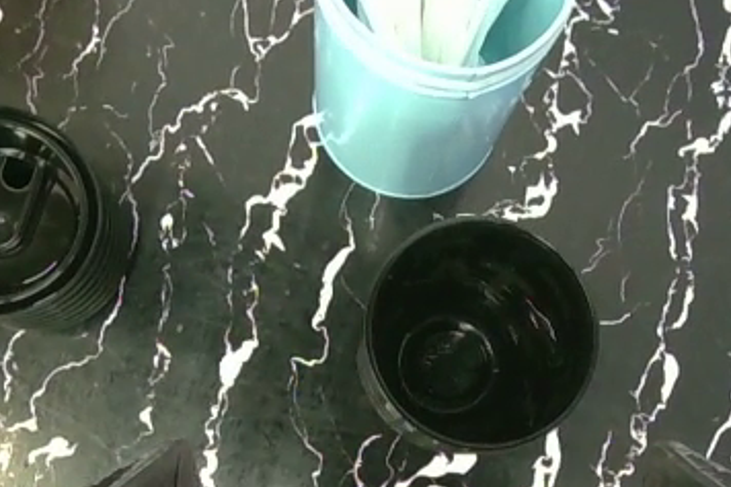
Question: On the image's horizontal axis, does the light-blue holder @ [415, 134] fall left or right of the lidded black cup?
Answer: right

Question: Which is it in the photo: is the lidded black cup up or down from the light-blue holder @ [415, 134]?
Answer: down

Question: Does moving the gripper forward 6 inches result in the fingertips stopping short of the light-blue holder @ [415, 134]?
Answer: yes

